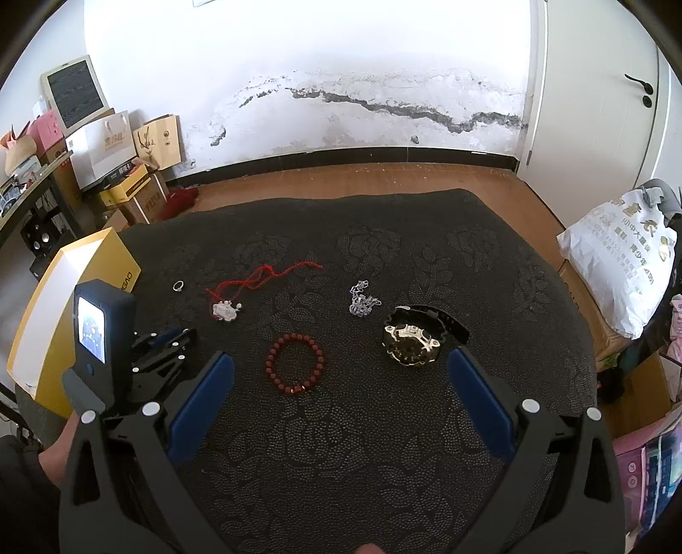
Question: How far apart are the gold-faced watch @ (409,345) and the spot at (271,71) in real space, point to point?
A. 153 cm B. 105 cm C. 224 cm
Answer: A.

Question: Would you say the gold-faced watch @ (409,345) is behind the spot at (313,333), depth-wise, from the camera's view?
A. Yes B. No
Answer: B.

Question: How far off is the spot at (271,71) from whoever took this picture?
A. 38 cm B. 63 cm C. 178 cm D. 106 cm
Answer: D.

